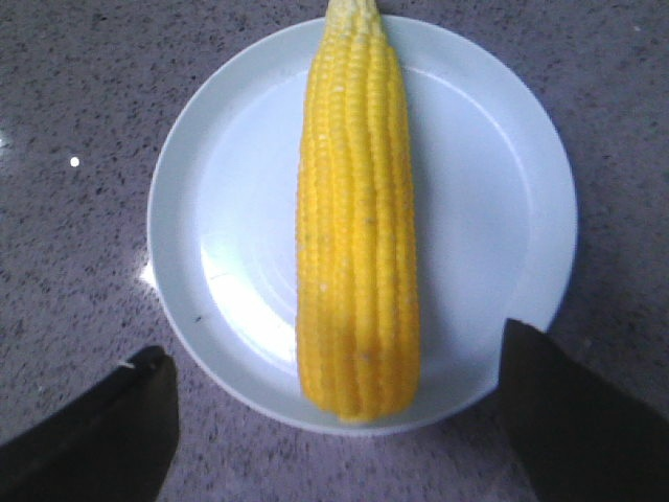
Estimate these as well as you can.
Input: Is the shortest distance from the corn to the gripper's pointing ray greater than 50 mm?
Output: nope
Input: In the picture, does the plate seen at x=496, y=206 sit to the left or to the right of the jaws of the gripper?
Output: right
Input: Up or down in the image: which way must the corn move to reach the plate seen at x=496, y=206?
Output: up
